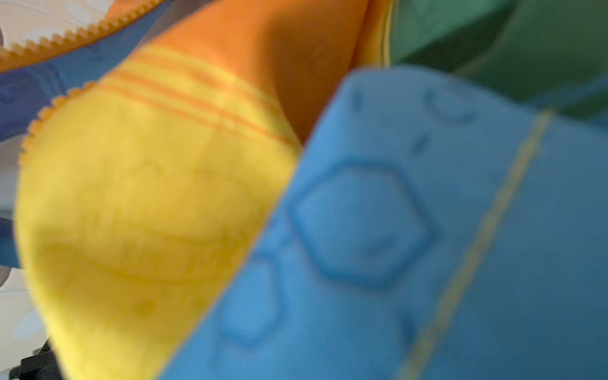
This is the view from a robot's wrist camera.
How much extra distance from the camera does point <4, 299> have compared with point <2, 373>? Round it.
23 centimeters
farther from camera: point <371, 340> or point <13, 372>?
point <13, 372>
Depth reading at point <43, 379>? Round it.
37 centimeters
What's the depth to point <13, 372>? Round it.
36 centimeters
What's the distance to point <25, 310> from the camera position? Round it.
60 centimeters
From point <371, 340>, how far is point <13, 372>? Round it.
50 centimeters
